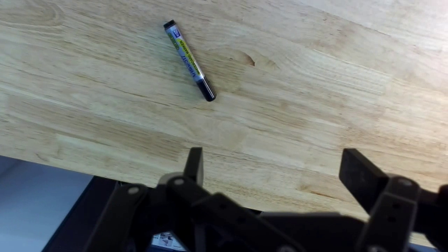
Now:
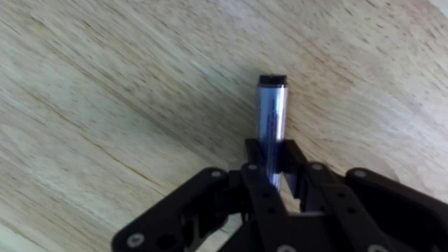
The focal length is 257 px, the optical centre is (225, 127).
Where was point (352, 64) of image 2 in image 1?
[204, 12]
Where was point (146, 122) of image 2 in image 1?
[130, 70]
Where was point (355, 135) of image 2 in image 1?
[221, 43]
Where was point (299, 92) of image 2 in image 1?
[188, 33]
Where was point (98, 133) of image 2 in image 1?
[112, 83]
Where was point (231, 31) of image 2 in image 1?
[148, 17]
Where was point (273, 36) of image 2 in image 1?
[166, 12]
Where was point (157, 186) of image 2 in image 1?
[147, 98]
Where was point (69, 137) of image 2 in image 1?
[101, 89]
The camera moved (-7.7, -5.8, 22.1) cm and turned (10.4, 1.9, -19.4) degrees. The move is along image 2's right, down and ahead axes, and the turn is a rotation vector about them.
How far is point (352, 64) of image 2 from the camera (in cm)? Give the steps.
Same point in image 1: (204, 12)
Lens distortion: small
Without the rotation = (204, 12) rotated by (-10.4, -1.9, 19.4) degrees = (227, 62)
Parallax in x = 227 − 352 = -125 px
Pixels from centre = 227 − 225 = 2 px
Depth = (focal length × move right − pixels from centre × move ahead) / parallax = (257 × (-7.7) − 2 × 22.1) / (-125) = (-1978.9 − 44.2) / (-125) = -2023.1 / (-125) = 16.2 cm
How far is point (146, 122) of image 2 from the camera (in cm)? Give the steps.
Same point in image 1: (130, 70)
Lens distortion: small
Without the rotation = (130, 70) rotated by (-10.4, -1.9, 19.4) degrees = (140, 87)
Parallax in y = 87 − 122 = -35 px
Pixels from centre = 87 − 127 = -40 px
Depth = (focal length × move down − pixels from centre × move ahead) / parallax = (257 × (-5.8) − (-40) × 22.1) / (-35) = (-1490.6 − (-884)) / (-35) = -606.6 / (-35) = 17.3 cm
